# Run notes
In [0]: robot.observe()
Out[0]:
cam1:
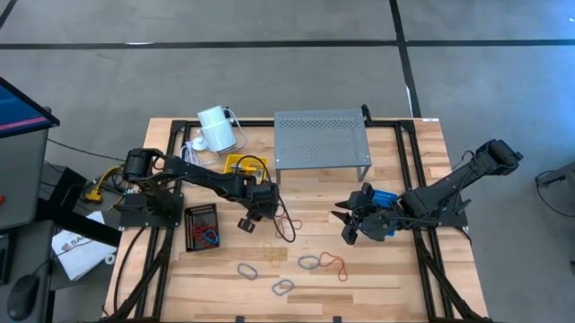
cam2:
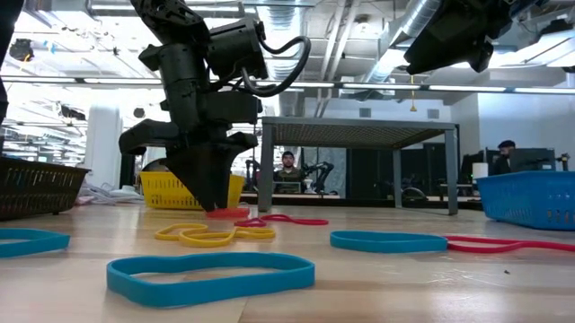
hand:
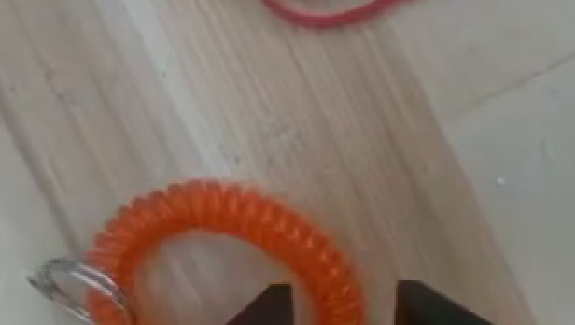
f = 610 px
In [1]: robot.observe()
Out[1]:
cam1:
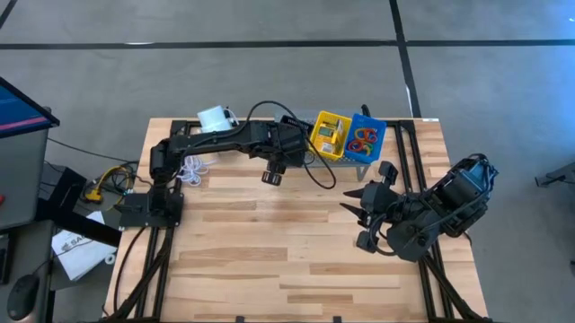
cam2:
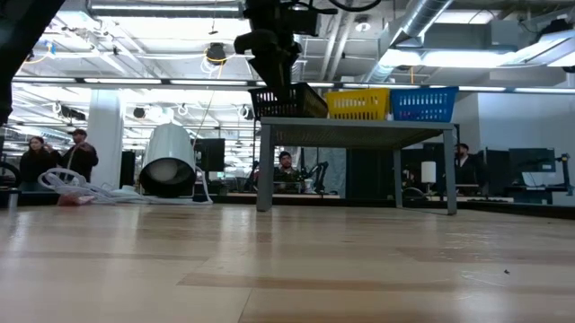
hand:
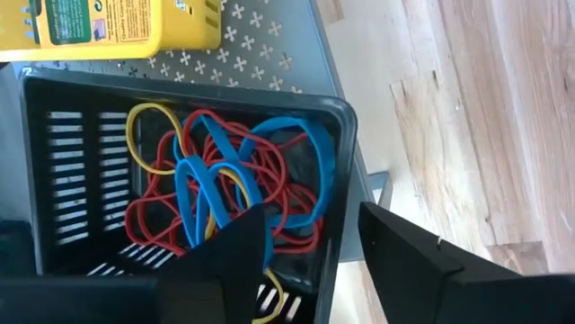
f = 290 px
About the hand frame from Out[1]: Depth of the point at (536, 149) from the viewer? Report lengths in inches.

approx. 9.1 inches

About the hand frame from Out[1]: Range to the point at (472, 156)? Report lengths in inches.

approx. 9.9 inches

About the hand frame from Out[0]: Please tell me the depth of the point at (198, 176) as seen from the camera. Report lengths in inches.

approx. 4.7 inches

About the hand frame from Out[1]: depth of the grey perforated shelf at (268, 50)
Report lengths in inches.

approx. 5.6 inches

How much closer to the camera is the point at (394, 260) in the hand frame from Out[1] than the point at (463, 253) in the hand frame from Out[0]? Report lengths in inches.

1.4 inches

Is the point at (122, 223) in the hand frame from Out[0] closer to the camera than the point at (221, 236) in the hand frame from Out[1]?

nope

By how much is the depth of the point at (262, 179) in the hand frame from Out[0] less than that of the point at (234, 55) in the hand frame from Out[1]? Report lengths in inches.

1.2 inches

